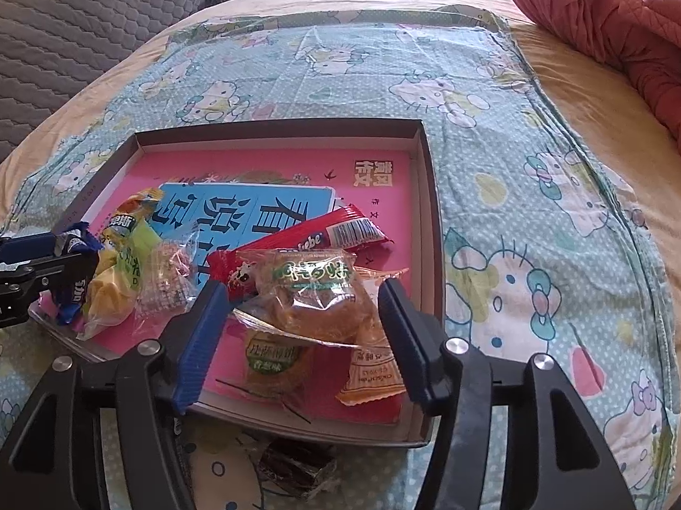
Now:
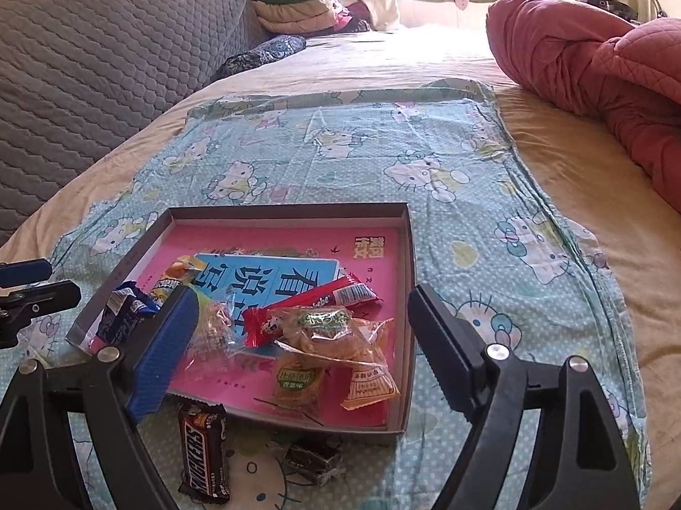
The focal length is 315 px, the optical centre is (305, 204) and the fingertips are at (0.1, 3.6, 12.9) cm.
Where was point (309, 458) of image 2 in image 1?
[291, 470]
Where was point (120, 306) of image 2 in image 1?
[62, 249]
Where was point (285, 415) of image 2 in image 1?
[259, 404]
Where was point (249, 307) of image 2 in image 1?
[218, 248]
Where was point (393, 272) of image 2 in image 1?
[405, 207]
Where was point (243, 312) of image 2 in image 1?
[209, 256]
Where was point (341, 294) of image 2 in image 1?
[337, 231]
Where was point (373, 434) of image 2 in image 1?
[383, 446]
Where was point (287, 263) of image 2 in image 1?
[269, 192]
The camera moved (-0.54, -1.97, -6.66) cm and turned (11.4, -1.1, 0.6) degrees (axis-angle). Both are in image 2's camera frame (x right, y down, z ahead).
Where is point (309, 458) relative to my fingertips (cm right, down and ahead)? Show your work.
In image 1: (291, 470)
Lens distortion: large, but it mostly cancels out here
With the camera's turn undone = (291, 470) rotated by (-11.4, 1.1, -0.6) degrees = (298, 601)
Disparity in y = 601 - 458 = 143 px
Pixels from centre = 601 - 204 = 397 px
Depth = (focal length * move down - pixels from centre * move ahead) / disparity = (315 * (-1.97) - 397 * (-6.66)) / 143 = (-620.55 - (-2644.02)) / 143 = 2023.47 / 143 = 14.2 cm
Right of the camera ~ 0.3 cm
Down from the camera ~ 15.1 cm
Offset = (right, down, depth) - fingertips = (0.3, 15.1, 14.2) - (0.1, 3.6, 12.9) = (0.2, 11.5, 1.3) cm
Between the fingers? no
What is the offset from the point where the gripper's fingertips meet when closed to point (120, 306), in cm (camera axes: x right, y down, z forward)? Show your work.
In image 1: (62, 249)
Lens distortion: too large to triangulate
Estimated depth ~ 23.8 cm
Right of the camera ~ -16.7 cm
Down from the camera ~ 9.2 cm
Offset = (right, down, depth) - fingertips = (-16.7, 9.2, 23.8) - (0.1, 3.6, 12.9) = (-16.8, 5.6, 10.9) cm
Between the fingers? no
